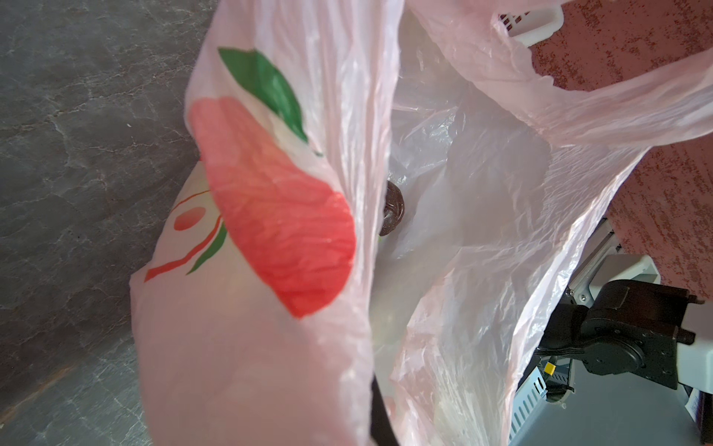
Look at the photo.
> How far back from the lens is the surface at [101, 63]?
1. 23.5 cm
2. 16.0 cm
1
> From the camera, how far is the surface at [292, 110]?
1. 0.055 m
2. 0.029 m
1
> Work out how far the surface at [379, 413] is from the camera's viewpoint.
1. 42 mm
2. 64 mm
2
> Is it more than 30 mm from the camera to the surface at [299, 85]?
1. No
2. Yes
2
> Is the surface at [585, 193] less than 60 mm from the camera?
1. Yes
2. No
2
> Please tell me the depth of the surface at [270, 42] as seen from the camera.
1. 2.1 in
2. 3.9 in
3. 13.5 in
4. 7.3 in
1
